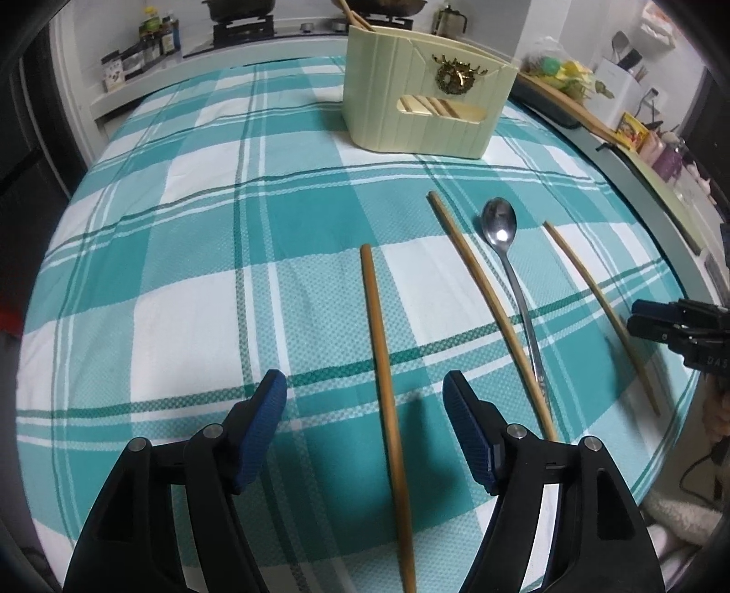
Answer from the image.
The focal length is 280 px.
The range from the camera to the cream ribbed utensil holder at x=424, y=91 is 0.196 meters.
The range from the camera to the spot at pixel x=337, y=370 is 0.143 meters.
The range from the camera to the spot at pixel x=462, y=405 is 0.095 meters.
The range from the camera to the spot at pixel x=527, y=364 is 0.150 meters.
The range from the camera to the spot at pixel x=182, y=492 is 0.098 meters.
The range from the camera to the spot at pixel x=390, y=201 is 0.214 meters.
